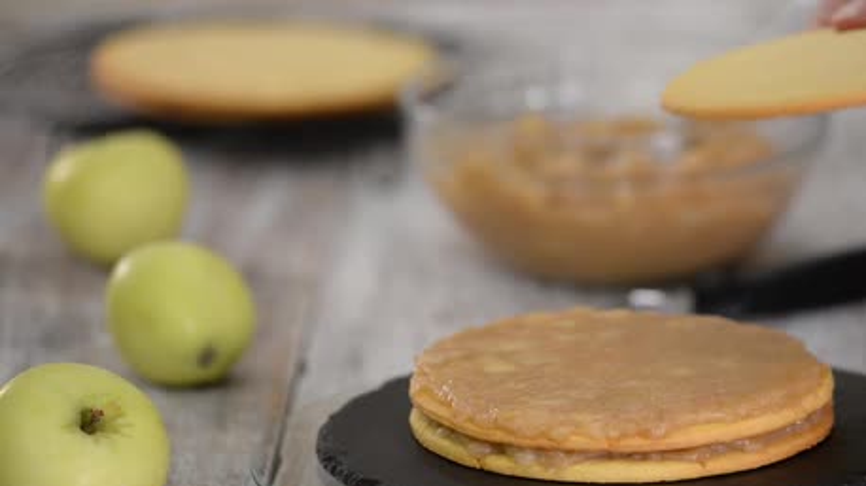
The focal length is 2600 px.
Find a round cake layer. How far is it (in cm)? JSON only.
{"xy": [619, 381], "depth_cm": 108.9}
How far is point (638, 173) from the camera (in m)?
1.386
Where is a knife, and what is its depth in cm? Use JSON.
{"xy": [787, 284], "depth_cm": 138.5}
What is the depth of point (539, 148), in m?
1.429
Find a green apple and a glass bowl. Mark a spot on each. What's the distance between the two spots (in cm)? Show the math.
Green apple: pixel (178, 312), depth ~ 127.8 cm
Glass bowl: pixel (600, 171), depth ~ 139.0 cm
Offset in the image plane ~ 22.3 cm
Depth offset = 139.0 - 127.8 = 11.2 cm
Straight-line distance = sqrt(offset in the image plane**2 + depth offset**2) = sqrt(22.3**2 + 11.2**2) = 25.0 cm
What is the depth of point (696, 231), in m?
1.402
